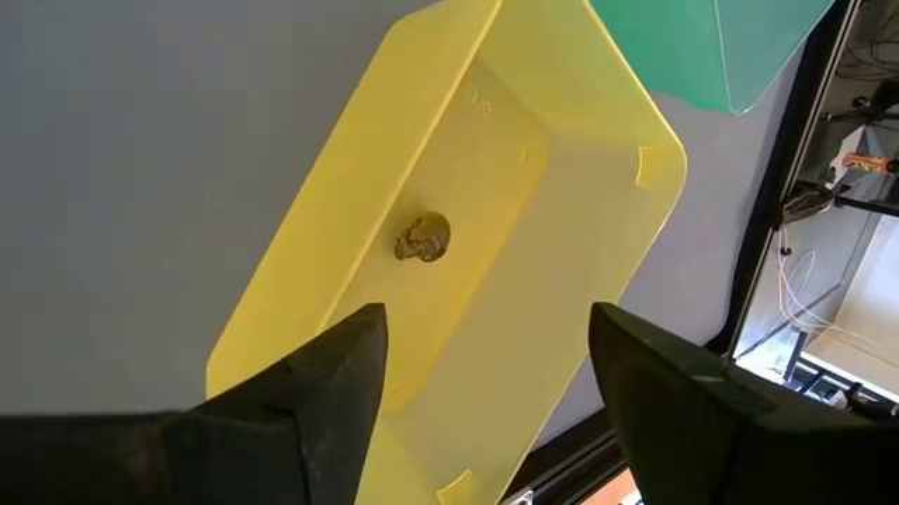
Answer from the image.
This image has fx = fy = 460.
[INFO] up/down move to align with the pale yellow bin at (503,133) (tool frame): Up 3.3 centimeters.
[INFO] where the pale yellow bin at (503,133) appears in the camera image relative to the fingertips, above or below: Above.
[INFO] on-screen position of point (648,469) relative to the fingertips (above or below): Below.
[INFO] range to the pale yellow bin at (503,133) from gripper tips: 12.5 centimeters.
